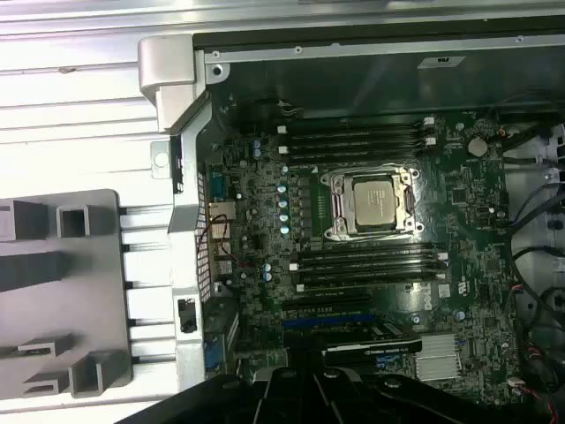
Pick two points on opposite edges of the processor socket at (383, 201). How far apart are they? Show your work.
Actual size ≈ 8.3 cm
Endpoints: (332, 205), (413, 200)
Apparent size = sqrt((413 - 332)^2 + (205 - 200)^2) = 81 px
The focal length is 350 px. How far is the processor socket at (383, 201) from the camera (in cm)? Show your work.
Distance = focal length * actual size / apparent size = 350 * 8.3 / 81 = 35.9 cm
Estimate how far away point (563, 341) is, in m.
0.35
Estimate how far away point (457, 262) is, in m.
0.36
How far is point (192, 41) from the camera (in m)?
0.21
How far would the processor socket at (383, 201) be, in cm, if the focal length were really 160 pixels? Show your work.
Distance = focal length * actual size / apparent size = 160 * 8.3 / 81 = 16.4 cm
